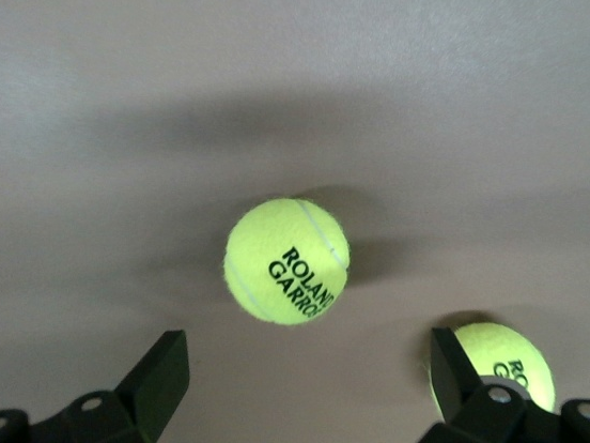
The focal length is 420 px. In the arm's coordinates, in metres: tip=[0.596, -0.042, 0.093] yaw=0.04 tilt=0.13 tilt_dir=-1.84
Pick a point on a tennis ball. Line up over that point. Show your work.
Tennis ball: at (285, 263)
Spot straight below the gripper: (318, 283)
Offset right in the image ~ -0.016 m
Offset up in the image ~ 0.013 m
Image right, in the arm's axes = (cos(yaw), sin(yaw)) = (cos(0.04), sin(0.04)) = (0.999, 0.040)
Image up, in the arm's axes = (-sin(yaw), cos(yaw)) = (-0.040, 0.999)
Move = offset right * image right + offset up * image up = -0.016 * (0.999, 0.040) + 0.013 * (-0.040, 0.999) = (-0.017, 0.012) m
Target = tip + move = (0.596, -0.042) + (-0.017, 0.012) = (0.579, -0.030) m
Length of the move = sqrt((-0.017)**2 + 0.012**2) = 0.021 m
Already lined up (within 0.02 m)? 0.021 >= 0.02, so no
